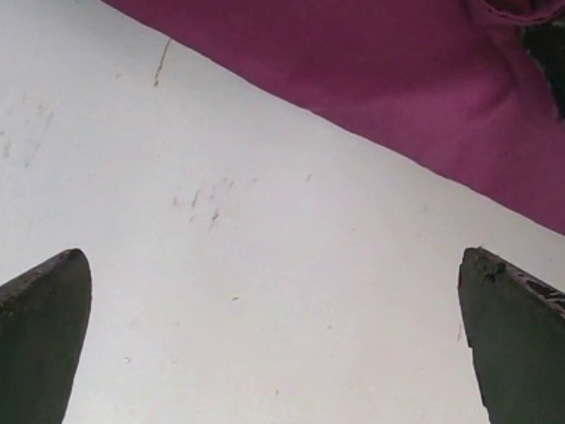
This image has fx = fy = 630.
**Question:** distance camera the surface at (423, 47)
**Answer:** I'd say 33 centimeters.

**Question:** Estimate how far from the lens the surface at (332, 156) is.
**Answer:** Roughly 35 centimeters from the viewpoint.

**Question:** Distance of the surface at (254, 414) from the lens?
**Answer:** About 33 centimeters from the camera.

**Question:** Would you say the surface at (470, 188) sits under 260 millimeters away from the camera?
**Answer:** no

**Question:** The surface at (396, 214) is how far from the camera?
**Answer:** It's about 37 centimeters away.

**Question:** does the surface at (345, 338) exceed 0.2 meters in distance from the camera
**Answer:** yes

